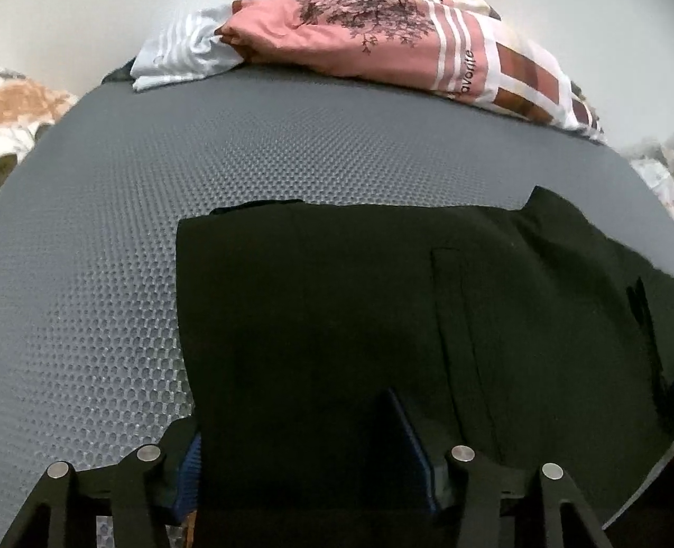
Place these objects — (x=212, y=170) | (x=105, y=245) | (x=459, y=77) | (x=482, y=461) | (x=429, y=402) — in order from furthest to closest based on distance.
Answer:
(x=459, y=77) > (x=212, y=170) > (x=105, y=245) > (x=429, y=402) > (x=482, y=461)

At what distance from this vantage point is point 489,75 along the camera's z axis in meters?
0.343

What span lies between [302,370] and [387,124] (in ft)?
0.886

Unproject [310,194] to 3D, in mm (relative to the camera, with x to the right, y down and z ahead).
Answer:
(-17, -52, 208)

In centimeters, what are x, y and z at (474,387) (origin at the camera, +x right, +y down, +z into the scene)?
(5.8, 4.5, 12.0)

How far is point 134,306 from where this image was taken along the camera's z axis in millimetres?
138

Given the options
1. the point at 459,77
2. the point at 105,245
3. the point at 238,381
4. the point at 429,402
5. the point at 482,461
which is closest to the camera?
the point at 482,461

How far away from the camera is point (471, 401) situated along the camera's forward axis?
0.118m

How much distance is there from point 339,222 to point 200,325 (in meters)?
0.072

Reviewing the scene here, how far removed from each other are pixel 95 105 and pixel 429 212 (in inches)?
16.00

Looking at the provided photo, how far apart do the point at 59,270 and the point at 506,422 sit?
248 mm

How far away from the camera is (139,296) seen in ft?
0.464

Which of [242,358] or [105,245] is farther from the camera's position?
[105,245]

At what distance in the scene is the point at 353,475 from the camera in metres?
0.094

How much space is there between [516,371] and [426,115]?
30.2 cm

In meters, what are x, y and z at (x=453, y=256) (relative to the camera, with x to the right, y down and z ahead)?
(0.055, -0.009, 0.146)

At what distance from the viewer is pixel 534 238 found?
0.184 metres

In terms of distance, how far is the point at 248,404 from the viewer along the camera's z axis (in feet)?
0.302

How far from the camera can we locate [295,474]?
0.089 metres

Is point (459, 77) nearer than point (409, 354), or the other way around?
point (409, 354)

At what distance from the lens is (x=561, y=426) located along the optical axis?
0.373ft

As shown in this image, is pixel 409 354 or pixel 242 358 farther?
pixel 409 354

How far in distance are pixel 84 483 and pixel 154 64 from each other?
0.446 m
